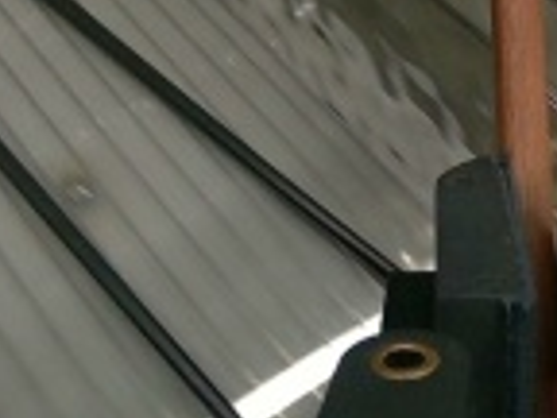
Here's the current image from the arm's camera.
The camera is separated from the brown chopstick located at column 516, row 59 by 10.4 cm.
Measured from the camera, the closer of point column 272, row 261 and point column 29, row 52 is point column 272, row 261.
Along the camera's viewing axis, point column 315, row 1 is 23.8 cm out.
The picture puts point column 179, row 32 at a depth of 28.4 cm.
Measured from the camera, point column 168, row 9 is 29.0 cm away.
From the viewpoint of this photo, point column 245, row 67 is 27.5 cm away.
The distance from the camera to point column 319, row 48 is 25.1 cm.
